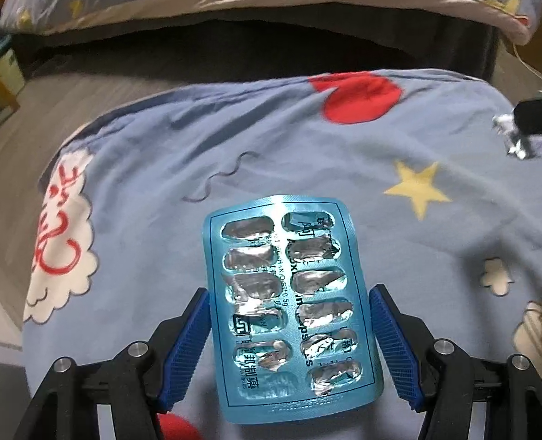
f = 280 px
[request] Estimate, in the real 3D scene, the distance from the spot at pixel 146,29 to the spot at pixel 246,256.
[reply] My estimate is 83.6 cm.
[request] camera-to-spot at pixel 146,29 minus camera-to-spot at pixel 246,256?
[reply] By about 50.5 cm.
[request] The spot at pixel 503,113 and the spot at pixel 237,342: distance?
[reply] Best guess: 34.7 cm.
